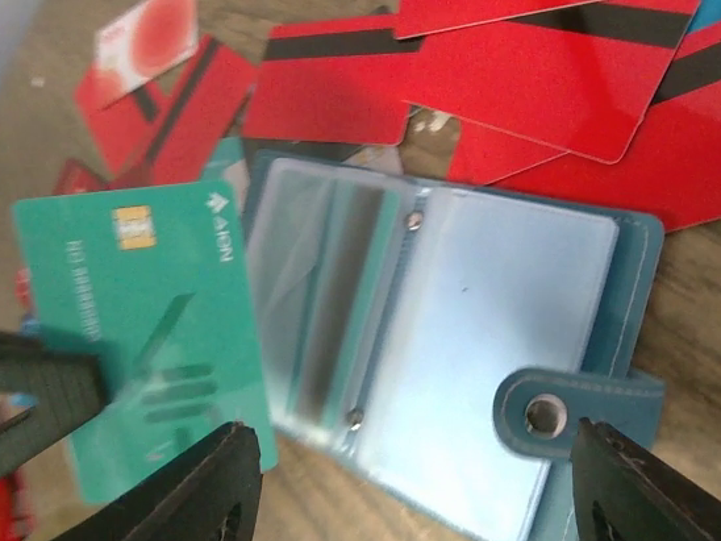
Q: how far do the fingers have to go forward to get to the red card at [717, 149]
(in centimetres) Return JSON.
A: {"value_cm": 6.7}
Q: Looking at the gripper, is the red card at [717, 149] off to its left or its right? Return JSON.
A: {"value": "right"}
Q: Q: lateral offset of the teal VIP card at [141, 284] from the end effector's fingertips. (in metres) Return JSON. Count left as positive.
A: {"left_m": 0.071}
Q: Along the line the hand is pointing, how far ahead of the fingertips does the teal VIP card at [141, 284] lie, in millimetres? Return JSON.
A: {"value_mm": 46}
